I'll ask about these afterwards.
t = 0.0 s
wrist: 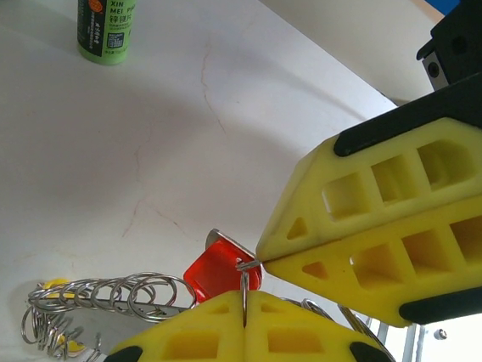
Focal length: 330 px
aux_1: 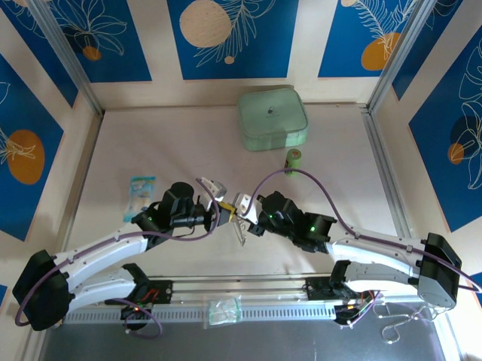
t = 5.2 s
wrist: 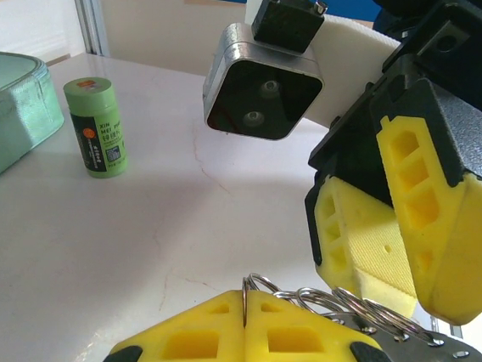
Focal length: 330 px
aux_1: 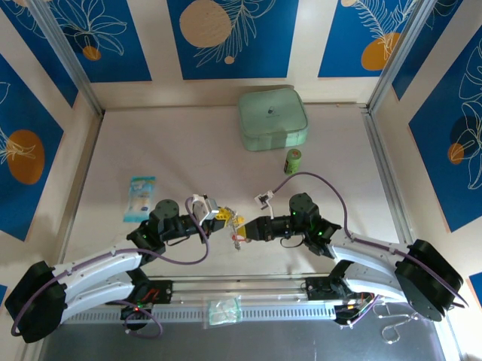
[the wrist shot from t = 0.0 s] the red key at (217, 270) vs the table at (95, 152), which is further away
The table

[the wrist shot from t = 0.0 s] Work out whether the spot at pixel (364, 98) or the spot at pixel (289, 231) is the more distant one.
The spot at pixel (364, 98)

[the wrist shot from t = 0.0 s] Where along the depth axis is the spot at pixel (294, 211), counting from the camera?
8.6 cm

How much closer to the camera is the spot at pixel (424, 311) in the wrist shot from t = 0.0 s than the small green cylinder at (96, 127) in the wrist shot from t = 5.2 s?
28.2 cm

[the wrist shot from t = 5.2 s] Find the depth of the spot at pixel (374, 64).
14.6 cm

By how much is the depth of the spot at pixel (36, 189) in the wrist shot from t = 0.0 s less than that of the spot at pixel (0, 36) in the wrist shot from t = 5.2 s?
36.0 cm

